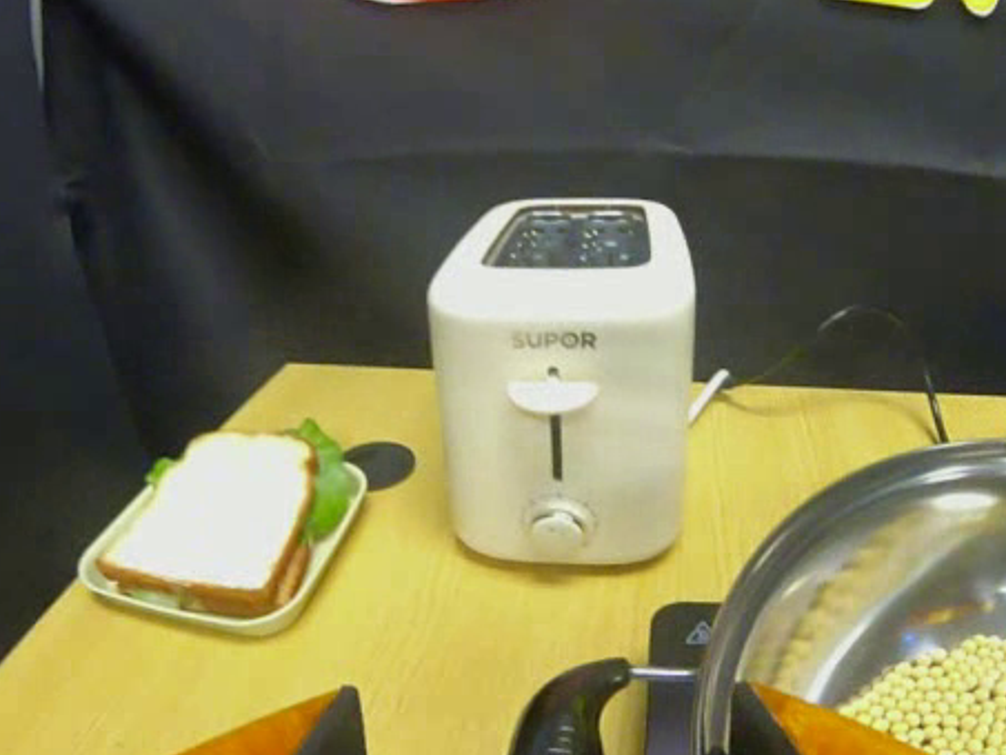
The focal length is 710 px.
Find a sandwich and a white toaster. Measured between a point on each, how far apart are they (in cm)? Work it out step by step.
Sandwich: pixel (207, 556), depth ≈ 28.6 cm
White toaster: pixel (562, 289), depth ≈ 28.6 cm
Difference across the image ≈ 20.6 cm
Depth difference = 28.6 - 28.6 = 0.0 cm
Straight-line distance = √(difference across the image² + depth difference²) = √(20.6² + 0.0²) = 20.6 cm
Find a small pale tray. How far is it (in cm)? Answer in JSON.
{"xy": [98, 585], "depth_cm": 29.0}
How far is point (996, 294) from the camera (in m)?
0.547
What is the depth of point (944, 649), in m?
0.213
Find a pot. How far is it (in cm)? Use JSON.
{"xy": [978, 540], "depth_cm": 22.0}
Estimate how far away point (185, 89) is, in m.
0.491
